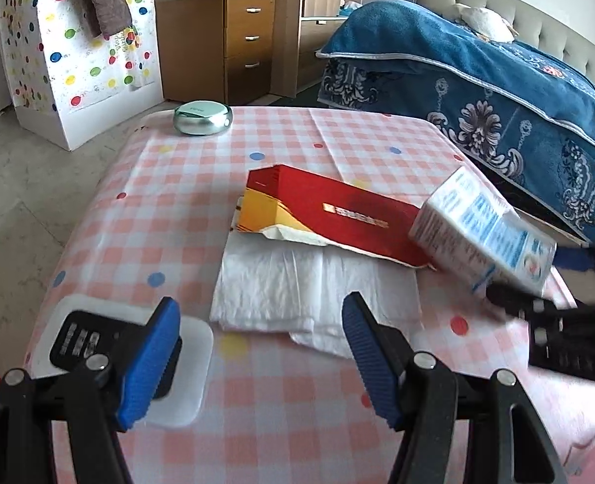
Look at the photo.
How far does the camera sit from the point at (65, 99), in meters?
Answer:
I'd say 0.879 meters.
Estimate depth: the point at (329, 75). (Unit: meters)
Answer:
Estimated at 0.565 meters.
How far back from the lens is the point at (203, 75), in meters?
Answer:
The depth is 1.207 meters.
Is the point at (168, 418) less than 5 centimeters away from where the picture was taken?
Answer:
no
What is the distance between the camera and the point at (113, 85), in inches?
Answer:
About 41.6 inches.
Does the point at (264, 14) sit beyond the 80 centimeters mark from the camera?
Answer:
yes
